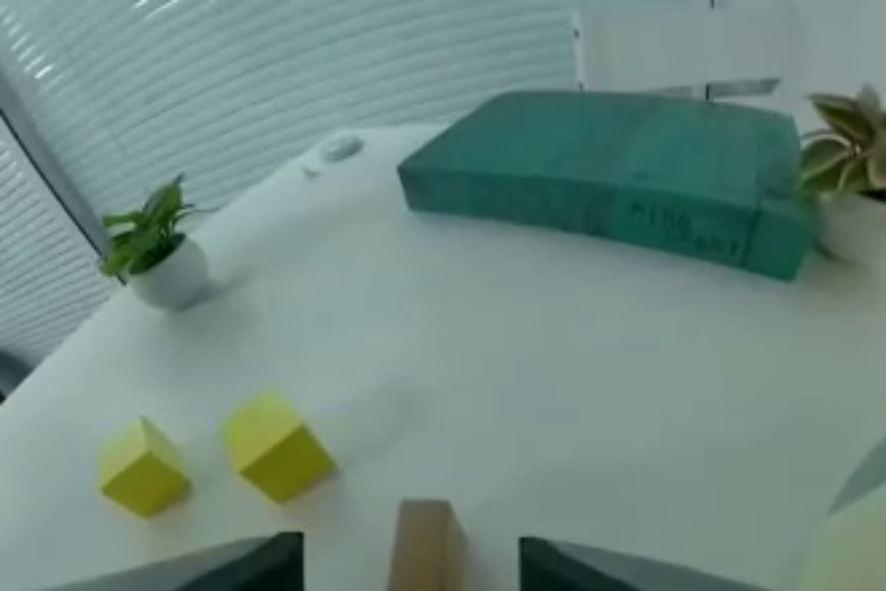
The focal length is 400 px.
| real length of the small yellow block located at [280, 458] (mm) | 41 |
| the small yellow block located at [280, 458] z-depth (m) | 0.144 |
